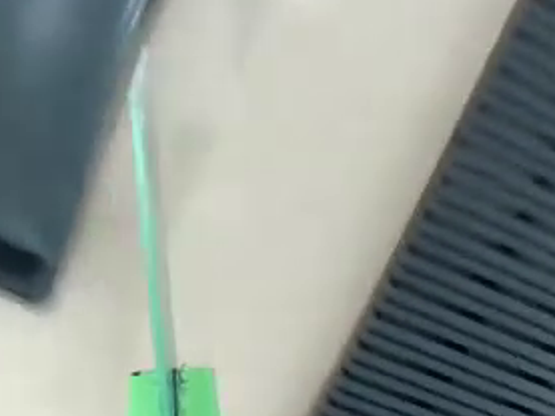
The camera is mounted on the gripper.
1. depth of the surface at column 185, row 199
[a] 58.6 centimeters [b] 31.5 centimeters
[b] 31.5 centimeters
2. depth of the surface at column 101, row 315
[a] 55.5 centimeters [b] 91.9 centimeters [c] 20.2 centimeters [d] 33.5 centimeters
[d] 33.5 centimeters
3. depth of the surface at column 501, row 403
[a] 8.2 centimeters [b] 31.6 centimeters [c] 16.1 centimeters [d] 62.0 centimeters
[b] 31.6 centimeters
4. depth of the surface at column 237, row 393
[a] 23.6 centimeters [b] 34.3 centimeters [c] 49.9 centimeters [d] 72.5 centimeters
[b] 34.3 centimeters
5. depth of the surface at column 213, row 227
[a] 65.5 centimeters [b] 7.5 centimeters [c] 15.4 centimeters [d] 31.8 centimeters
[d] 31.8 centimeters
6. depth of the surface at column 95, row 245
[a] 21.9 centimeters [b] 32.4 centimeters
[b] 32.4 centimeters
